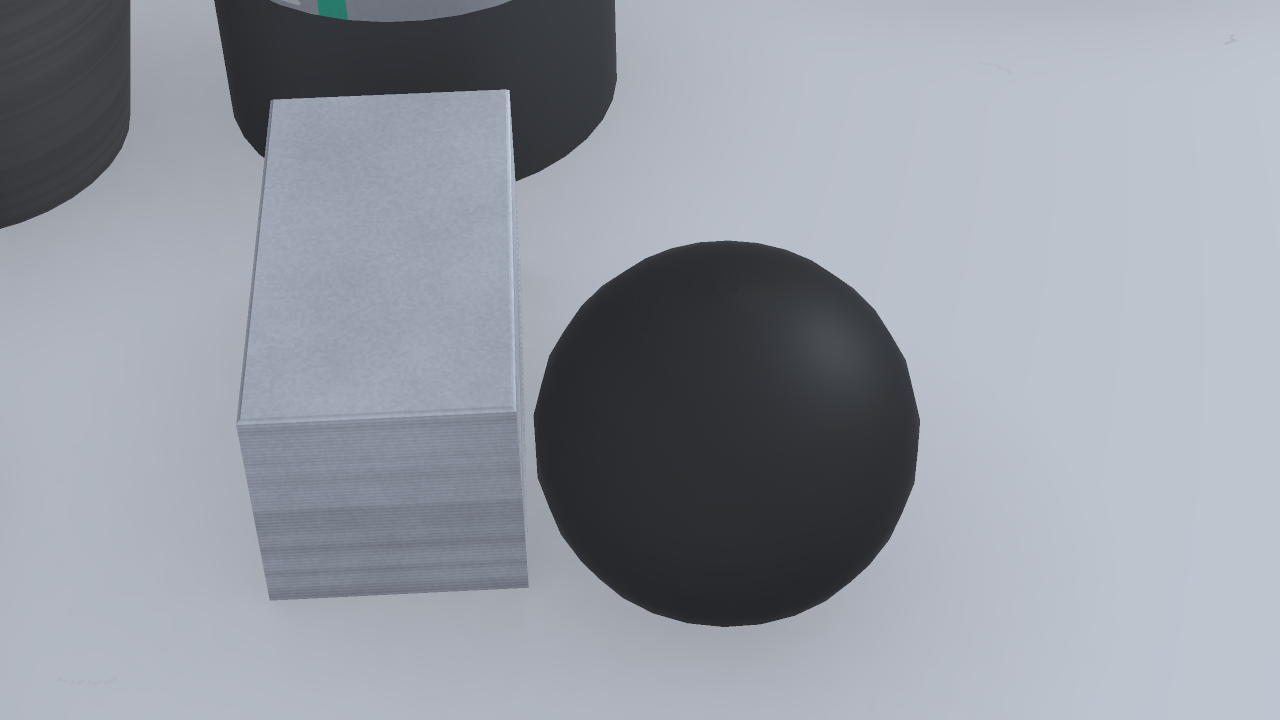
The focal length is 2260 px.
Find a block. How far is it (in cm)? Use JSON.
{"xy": [387, 349], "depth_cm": 33.2}
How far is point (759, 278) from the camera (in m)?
0.317
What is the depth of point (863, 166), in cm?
42.5
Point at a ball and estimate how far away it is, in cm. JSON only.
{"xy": [726, 434], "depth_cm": 30.5}
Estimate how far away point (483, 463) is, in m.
0.330
